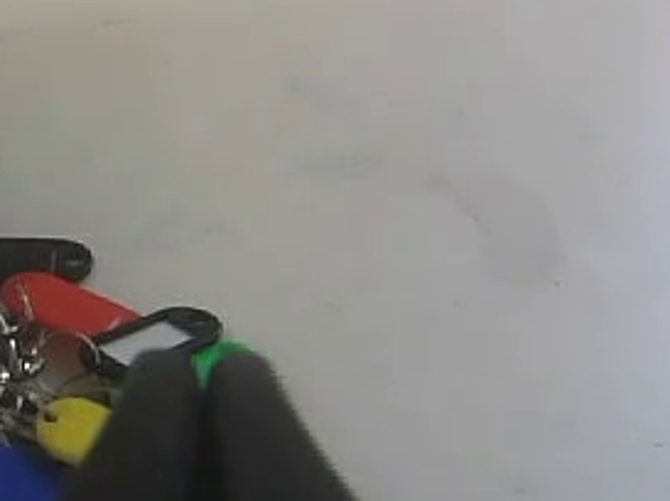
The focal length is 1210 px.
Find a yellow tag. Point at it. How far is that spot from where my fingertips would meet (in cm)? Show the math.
Where the fingertips would meet: pixel (205, 462), depth: about 12.0 cm
Yellow tag: pixel (69, 426), depth: about 31.1 cm
Forward = object depth - fingertip depth = 31.1 - 12.0 = 19.1 cm
Right of the fingertips: about -3.2 cm
Down from the fingertips: about 4.4 cm
Straight-line distance = sqrt(forward^2 + right^2 + down^2) = sqrt(19.1^2 + (-3.2)^2 + 4.4^2) = 19.9 cm
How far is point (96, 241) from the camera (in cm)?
39.4
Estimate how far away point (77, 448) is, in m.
0.30
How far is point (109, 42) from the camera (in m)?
0.50
